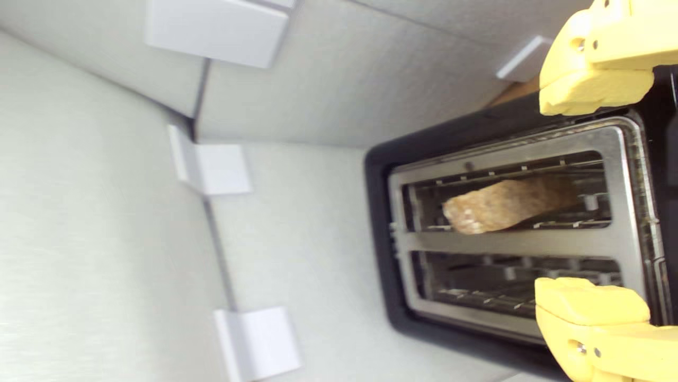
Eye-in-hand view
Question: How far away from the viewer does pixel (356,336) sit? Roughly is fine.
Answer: around 21 inches

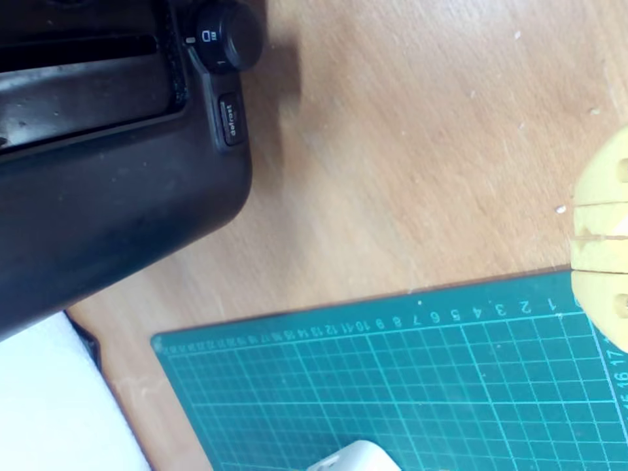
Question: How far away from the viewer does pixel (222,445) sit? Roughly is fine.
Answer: around 21 inches

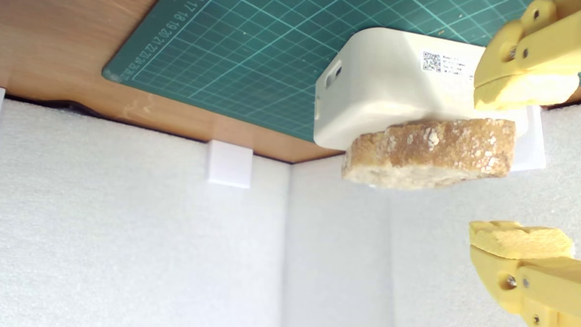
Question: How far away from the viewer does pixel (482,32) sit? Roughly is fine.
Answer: around 11 inches

